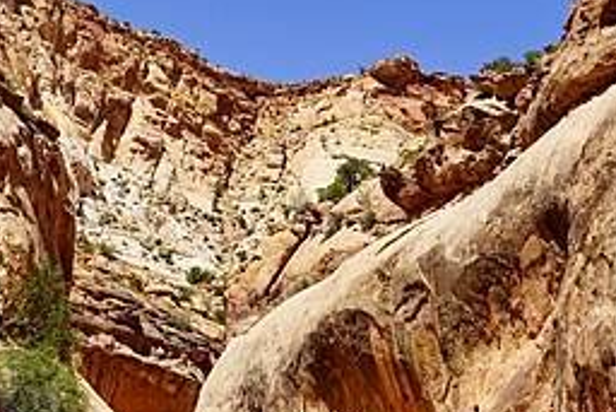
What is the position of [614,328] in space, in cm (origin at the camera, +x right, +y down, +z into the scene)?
(507, 202, 1750)

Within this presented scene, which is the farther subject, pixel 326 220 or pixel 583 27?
pixel 326 220

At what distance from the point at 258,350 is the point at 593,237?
21.4 meters

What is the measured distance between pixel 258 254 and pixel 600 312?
43.6m

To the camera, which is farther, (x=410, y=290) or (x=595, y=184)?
(x=410, y=290)

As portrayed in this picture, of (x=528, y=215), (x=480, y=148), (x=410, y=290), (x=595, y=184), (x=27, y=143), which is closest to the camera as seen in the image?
(x=595, y=184)

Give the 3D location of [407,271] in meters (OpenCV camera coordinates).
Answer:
(2.80, 1.82, 29.40)

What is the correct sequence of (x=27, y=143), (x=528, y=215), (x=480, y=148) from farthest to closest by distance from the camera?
(x=480, y=148) → (x=27, y=143) → (x=528, y=215)

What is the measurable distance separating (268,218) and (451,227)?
165 feet

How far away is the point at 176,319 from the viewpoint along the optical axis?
5237 cm

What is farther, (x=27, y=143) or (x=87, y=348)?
(x=87, y=348)

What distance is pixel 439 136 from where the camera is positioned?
44994mm

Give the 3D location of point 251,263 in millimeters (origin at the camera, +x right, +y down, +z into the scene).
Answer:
(-3339, 3351, 59981)

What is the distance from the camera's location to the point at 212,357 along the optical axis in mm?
52744

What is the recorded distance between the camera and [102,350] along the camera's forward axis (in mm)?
45893

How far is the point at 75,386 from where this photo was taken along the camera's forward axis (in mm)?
24547

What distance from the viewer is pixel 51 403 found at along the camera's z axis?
74.3 feet

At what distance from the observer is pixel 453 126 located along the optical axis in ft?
140

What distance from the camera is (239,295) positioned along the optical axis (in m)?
58.2

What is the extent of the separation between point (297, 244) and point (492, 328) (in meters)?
31.0

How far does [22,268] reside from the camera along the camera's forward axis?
29.7 meters

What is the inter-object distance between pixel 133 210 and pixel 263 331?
3223cm

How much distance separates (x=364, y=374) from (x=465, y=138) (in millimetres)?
13674
